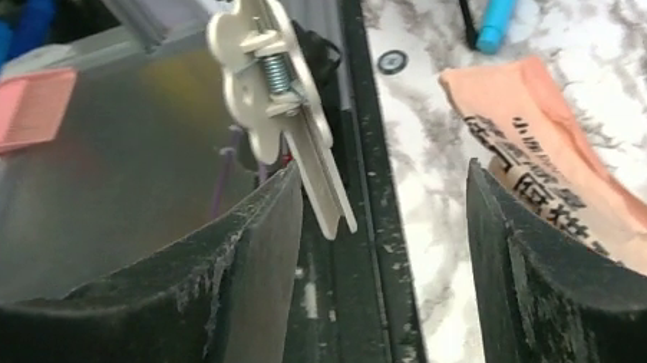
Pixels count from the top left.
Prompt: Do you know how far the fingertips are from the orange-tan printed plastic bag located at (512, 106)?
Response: The orange-tan printed plastic bag located at (512, 106) is 32.0 centimeters away.

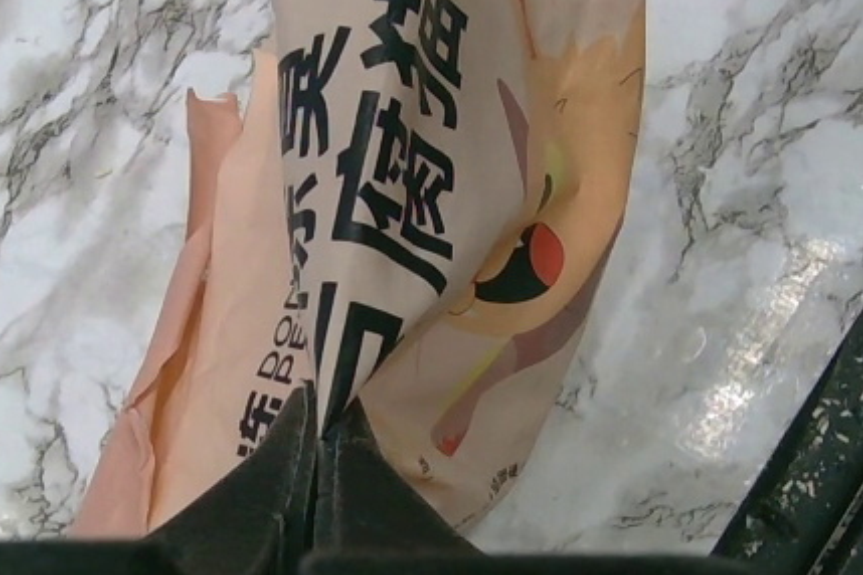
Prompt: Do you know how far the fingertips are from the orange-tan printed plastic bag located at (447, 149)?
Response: The orange-tan printed plastic bag located at (447, 149) is 5.3 centimeters away.

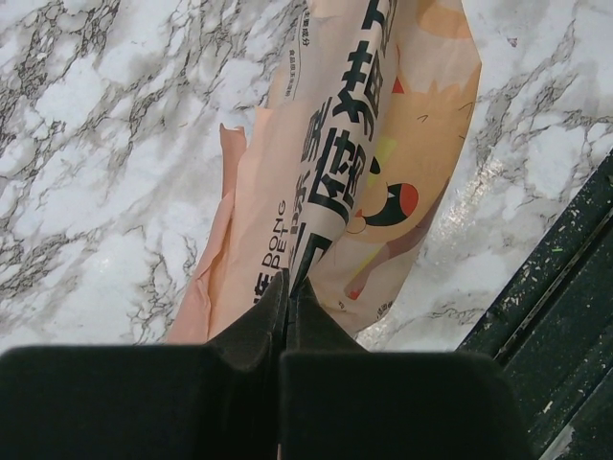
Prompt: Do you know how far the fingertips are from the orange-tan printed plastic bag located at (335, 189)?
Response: The orange-tan printed plastic bag located at (335, 189) is 4.7 centimeters away.

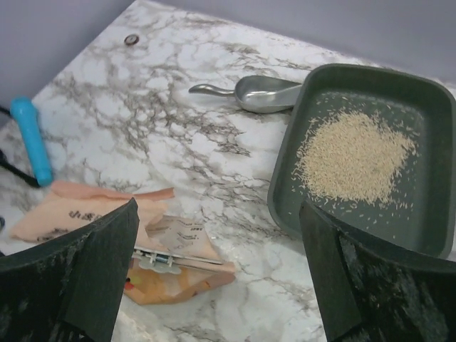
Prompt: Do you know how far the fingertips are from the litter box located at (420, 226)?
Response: The litter box located at (420, 226) is 42.0 centimeters away.

